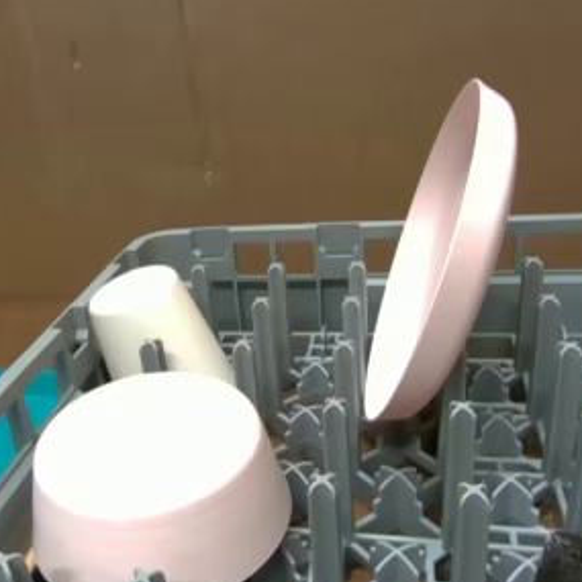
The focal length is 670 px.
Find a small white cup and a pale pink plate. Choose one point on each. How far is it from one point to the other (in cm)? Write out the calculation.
Small white cup: pixel (141, 307), depth: about 37.2 cm
Pale pink plate: pixel (462, 233), depth: about 25.5 cm
Gap in the image plane: about 13.9 cm
Depth gap = 37.2 - 25.5 = 11.7 cm
Total distance = sqrt(gap in the image plane^2 + depth gap^2) = sqrt(13.9^2 + 11.7^2) = 18.2 cm
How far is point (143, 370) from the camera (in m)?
0.376
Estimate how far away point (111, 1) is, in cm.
54.7
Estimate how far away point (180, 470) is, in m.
0.257
